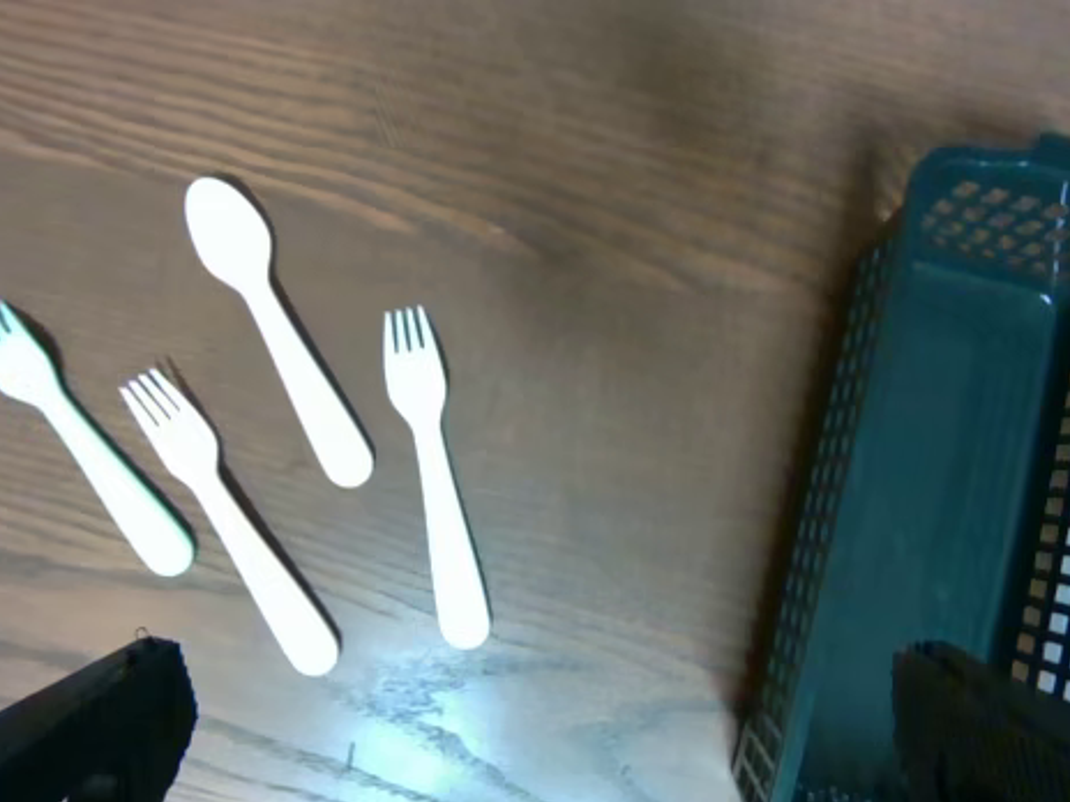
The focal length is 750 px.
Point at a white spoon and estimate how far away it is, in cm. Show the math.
Location: (224, 220)
Opposite edges: (201, 177), (355, 484)
Size in pixels = √((355 − 201)² + (484 − 177)²) = 343 px
Physical size ≈ 16.4 cm
Distance from the camera = focal length × physical size / size in pixels = 750 × 16.4 / 343 = 35.9 cm
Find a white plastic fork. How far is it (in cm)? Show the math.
Location: (171, 422)
Opposite edges: (142, 373), (330, 669)
Size in pixels = √((330 − 142)² + (669 − 373)²) = 351 px
Physical size ≈ 16.6 cm
Distance from the camera = focal length × physical size / size in pixels = 750 × 16.6 / 351 = 35.5 cm
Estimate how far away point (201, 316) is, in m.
0.359
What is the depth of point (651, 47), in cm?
36.8
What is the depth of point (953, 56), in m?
0.367
